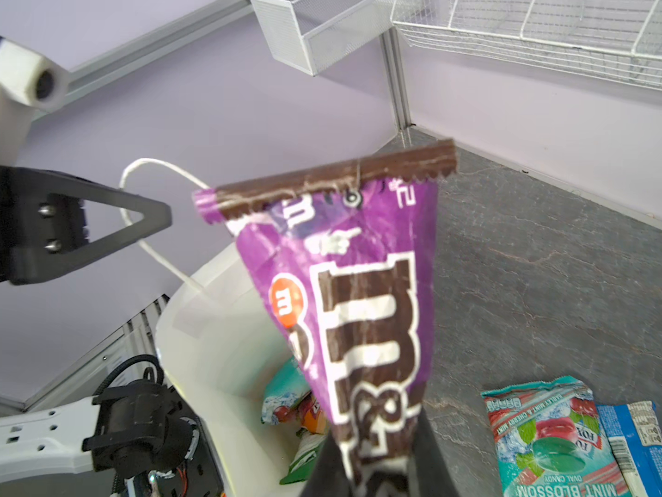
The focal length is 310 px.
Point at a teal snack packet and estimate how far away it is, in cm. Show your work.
Pixel: (561, 473)
Edge pixels: (499, 469), (610, 447)
Apparent size = sqrt((610 - 499)**2 + (469 - 447)**2) = 113 px
Actual size ~ 12.3 cm
Depth = focal length * actual size / apparent size = 310 * 12.3 / 113 = 33.7 cm
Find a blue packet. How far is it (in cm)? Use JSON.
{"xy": [628, 423], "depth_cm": 35.2}
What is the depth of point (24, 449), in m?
0.320
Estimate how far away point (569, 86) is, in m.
0.511
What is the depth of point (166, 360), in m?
0.244
